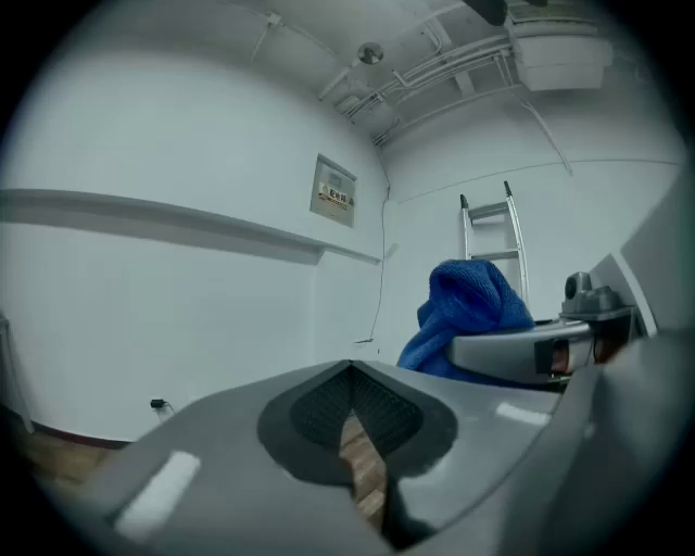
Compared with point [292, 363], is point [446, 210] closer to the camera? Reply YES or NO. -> NO.
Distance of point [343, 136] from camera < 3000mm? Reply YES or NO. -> YES.
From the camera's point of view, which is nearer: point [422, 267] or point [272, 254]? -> point [272, 254]
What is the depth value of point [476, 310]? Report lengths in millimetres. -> 103
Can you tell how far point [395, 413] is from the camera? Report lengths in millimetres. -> 62
